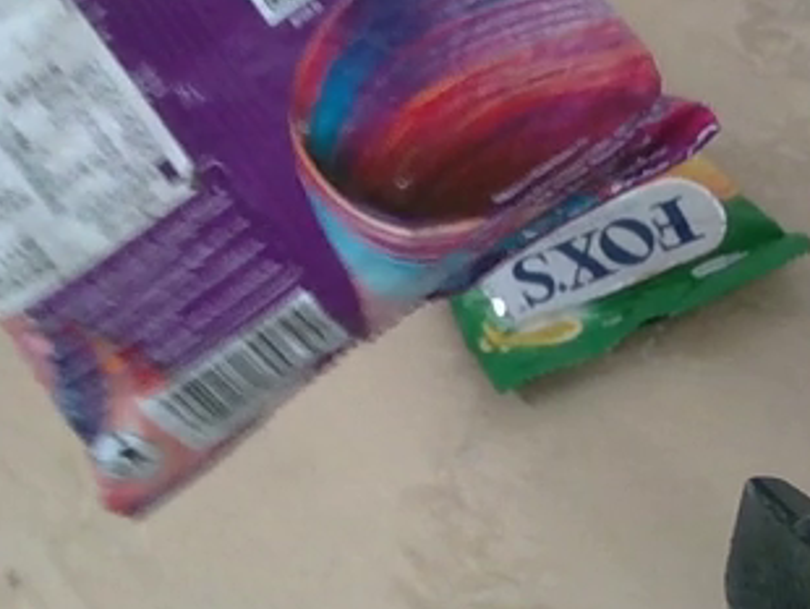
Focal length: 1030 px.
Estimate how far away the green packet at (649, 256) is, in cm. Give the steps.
Physical size ≈ 12.9 cm
Opposite edges: (469, 346), (754, 204)
Size in pixels = sqrt((754 - 469)^2 + (346 - 204)^2) = 318 px
Distance = focal length * physical size / size in pixels = 1030 * 12.9 / 318 = 41.8 cm
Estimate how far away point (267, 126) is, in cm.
16.5
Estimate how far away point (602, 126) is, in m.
0.169
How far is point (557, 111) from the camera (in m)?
0.167
